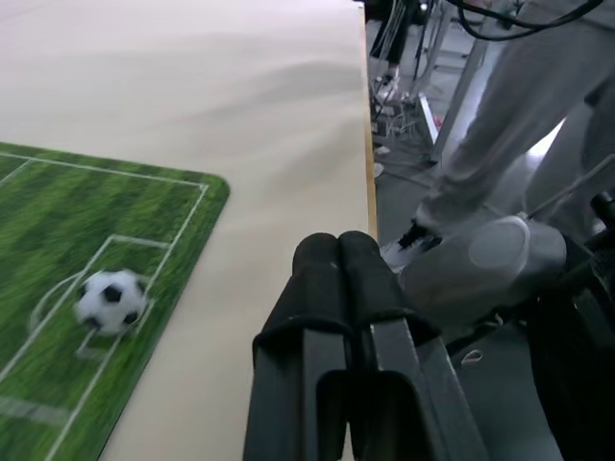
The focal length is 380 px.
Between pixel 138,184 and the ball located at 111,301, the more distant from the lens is pixel 138,184.
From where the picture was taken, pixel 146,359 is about 12.8 centimeters away.
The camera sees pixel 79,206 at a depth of 18.5 centimeters.
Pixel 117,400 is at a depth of 11.7 centimeters.
